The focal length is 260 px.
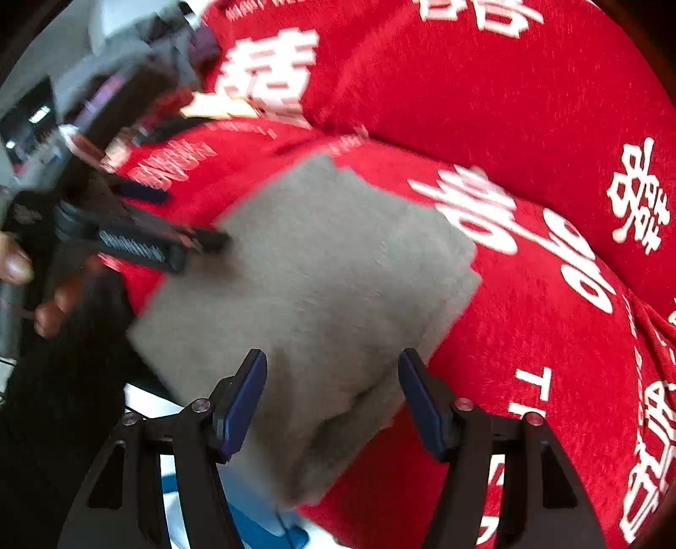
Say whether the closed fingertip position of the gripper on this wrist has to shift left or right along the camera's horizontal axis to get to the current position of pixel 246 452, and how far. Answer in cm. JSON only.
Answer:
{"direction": "left", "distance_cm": 4.9}

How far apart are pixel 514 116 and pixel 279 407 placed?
482 millimetres

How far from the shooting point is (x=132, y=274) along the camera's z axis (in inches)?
11.48

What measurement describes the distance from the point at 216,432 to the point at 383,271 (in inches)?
5.57

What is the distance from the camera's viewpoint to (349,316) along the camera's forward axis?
0.158m

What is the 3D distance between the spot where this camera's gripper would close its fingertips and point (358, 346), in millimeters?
22

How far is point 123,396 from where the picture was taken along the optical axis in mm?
218

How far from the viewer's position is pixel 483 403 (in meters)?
0.157

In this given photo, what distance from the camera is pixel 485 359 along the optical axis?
0.579ft

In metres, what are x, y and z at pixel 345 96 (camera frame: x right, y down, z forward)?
(0.027, -0.397, 0.433)

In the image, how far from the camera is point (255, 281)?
0.590ft

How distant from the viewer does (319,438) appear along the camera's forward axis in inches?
4.87

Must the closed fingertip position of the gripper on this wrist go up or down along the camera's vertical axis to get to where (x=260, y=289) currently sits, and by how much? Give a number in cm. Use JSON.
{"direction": "up", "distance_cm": 3.6}

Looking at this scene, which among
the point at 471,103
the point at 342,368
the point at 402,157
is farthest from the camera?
the point at 402,157

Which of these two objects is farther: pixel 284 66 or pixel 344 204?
pixel 284 66

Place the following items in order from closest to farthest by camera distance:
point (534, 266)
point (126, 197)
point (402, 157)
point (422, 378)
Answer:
point (422, 378) → point (126, 197) → point (534, 266) → point (402, 157)

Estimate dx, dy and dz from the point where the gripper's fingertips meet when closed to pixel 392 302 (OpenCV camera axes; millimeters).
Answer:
(36, -27, 30)

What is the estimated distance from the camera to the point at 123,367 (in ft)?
0.803

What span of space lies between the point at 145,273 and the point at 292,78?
21.64 inches

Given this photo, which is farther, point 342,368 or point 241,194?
point 241,194

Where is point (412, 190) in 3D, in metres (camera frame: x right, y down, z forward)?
(0.111, -0.134, 0.330)

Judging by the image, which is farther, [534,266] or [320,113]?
[320,113]

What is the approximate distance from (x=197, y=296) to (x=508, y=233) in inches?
14.00

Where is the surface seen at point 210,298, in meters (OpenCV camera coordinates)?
(-0.089, 0.008, 0.175)

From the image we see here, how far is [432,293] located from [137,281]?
34.8cm

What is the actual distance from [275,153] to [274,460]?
1.662ft

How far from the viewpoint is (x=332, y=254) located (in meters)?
0.189
